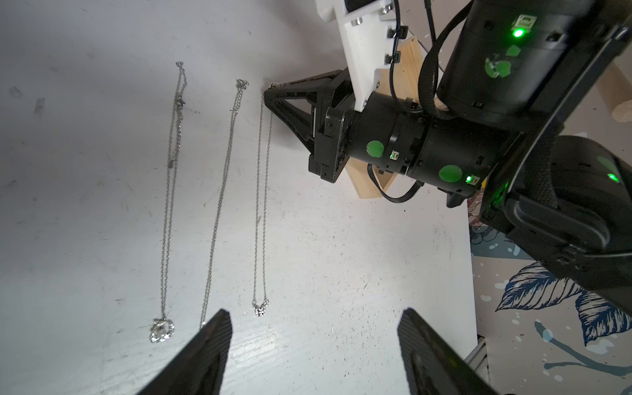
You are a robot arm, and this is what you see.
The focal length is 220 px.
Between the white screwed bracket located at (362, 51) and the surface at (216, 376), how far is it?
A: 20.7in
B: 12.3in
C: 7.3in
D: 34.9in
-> C
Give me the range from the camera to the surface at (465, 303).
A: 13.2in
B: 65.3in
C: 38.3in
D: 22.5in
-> D
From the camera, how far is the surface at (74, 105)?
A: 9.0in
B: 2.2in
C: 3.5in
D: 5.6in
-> D
